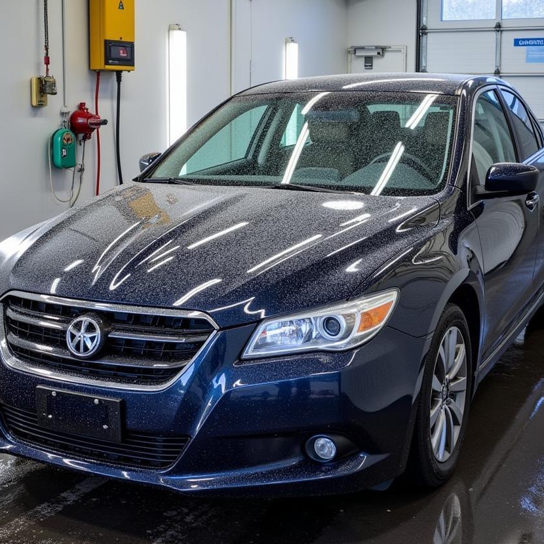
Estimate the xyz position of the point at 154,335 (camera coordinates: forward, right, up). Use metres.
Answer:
(2.39, -0.32, -0.17)

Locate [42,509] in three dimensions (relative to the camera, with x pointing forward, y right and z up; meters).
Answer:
(2.85, -0.74, -0.77)

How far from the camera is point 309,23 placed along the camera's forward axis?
34.8 feet

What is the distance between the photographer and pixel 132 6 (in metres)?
6.58

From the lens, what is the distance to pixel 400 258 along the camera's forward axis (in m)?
2.61

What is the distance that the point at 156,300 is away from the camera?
2.41 m

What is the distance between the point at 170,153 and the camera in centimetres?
380

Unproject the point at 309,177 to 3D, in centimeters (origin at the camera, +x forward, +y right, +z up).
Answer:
(332, 14, 36)

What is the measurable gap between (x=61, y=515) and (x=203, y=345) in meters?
0.88

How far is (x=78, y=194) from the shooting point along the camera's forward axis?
658cm

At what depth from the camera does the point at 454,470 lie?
312 cm

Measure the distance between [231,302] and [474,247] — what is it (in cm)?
110

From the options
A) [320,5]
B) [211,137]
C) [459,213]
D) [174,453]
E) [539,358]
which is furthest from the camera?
[320,5]

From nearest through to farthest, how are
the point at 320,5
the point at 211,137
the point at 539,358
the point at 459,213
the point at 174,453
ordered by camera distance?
the point at 174,453
the point at 459,213
the point at 211,137
the point at 539,358
the point at 320,5

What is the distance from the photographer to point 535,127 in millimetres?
4607

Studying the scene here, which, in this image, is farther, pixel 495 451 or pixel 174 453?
pixel 495 451

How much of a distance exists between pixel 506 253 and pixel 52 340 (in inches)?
73.2

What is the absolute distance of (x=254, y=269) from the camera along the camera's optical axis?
251 centimetres

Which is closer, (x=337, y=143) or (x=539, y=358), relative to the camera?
(x=337, y=143)

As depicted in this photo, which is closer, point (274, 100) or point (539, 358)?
point (274, 100)

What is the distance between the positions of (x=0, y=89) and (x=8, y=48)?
277mm

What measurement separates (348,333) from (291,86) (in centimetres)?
173

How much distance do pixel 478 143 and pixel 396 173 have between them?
44 cm
